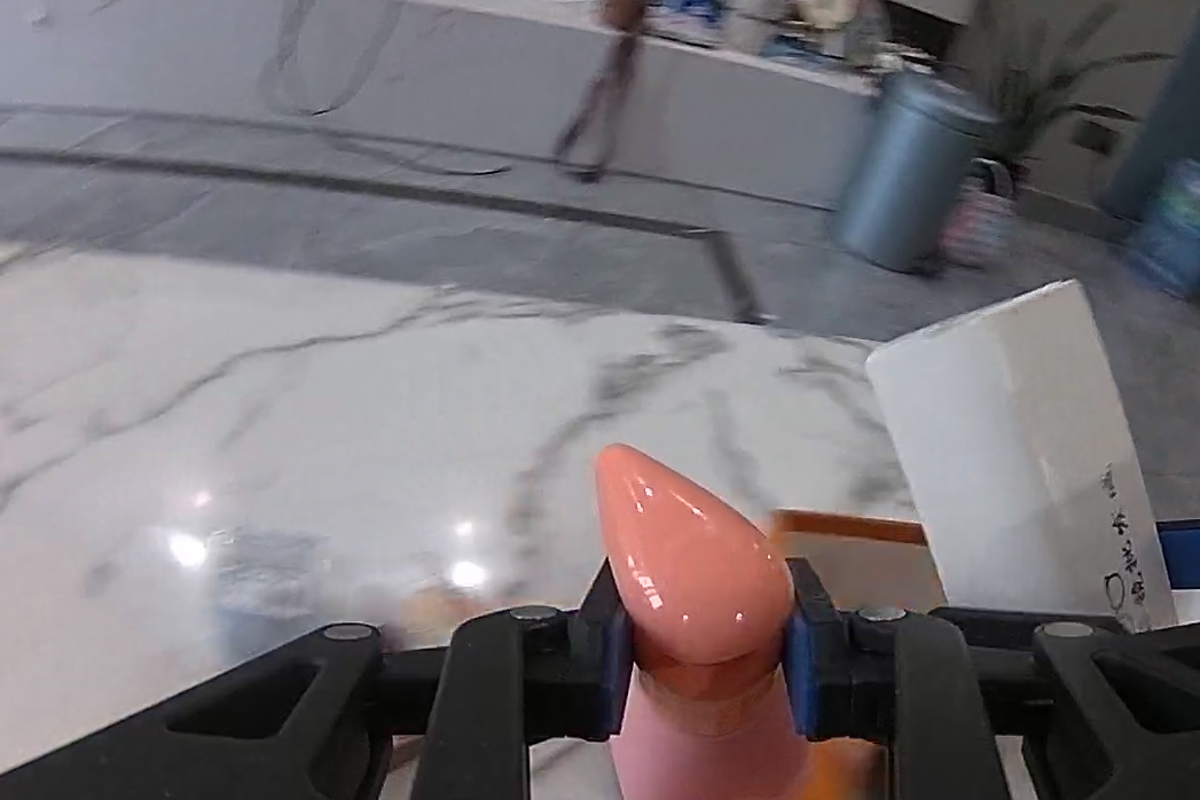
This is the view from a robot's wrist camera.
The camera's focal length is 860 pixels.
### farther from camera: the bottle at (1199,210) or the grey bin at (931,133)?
The bottle is deeper.

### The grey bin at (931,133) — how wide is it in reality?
Probably around 0.22 metres.

